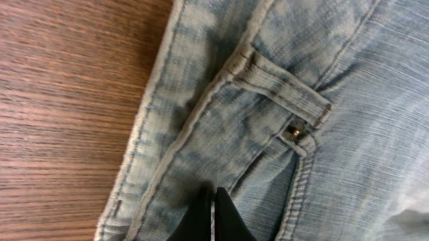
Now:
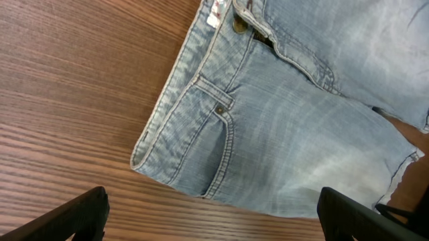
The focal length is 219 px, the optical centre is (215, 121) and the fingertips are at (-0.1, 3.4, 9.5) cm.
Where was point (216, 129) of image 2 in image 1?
[278, 165]
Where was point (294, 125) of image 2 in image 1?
[426, 133]
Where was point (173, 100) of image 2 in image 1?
[178, 123]
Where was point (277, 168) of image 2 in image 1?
[385, 216]
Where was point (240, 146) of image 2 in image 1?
[322, 186]
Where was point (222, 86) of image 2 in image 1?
[312, 76]
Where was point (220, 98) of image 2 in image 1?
[303, 106]
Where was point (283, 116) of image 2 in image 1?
[414, 118]
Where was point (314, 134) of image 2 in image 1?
out of view
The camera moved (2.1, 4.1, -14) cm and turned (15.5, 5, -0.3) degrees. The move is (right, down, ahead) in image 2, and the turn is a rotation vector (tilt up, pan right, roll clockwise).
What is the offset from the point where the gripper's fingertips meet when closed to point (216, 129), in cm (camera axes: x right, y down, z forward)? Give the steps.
Same point in image 1: (278, 165)
Lens distortion: small
Corrected for the turn = (278, 165) rotated by (-15.5, -5, 0.3) degrees = (262, 230)
Shift in y = 230 − 129 = 101 px
Pixels from centre = 230 − 121 = 109 px
Depth = (focal length × move down − pixels from centre × move ahead) ÷ shift = (219 × 4.1 − 109 × (-14)) ÷ 101 = (897.9 − (-1526)) ÷ 101 = 2423.9 ÷ 101 = 24.0 cm
Right of the camera = (x − centre x) × depth ÷ focal length = (216 − 215) × 24.0 ÷ 219 = 0.1 cm
Down from the camera = (y − centre y) × depth ÷ focal length = (129 − 121) × 24.0 ÷ 219 = 0.9 cm
From the fingertips = (right, down, depth) − fingertips = (0.1, 0.9, 24.0) − (-0.1, 3.4, 9.5) = (0.2, -2.5, 14.5) cm
Would the fingertips close on that exact spot? no
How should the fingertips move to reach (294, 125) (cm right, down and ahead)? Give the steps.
Same point in image 1: (426, 133)
Lens distortion: small
Corrected for the turn = (426, 133) rotated by (-15.5, -5, 0.3) degrees = (401, 193)
Shift in x = 401 − 294 = 107 px
Pixels from centre = 401 − 215 = 186 px
Depth = (focal length × move right − pixels from centre × move ahead) ÷ shift = (219 × 2.1 − 186 × (-14)) ÷ 107 = (459.9 − (-2604)) ÷ 107 = 3063.9 ÷ 107 = 28.6 cm
Right of the camera ≈ 10.5 cm
Down from the camera ≈ 0.6 cm
From the fingertips = (right, down, depth) − fingertips = (10.5, 0.6, 28.6) − (-0.1, 3.4, 9.5) = (10.6, -2.8, 19.1) cm
Would the fingertips close on that exact spot? no
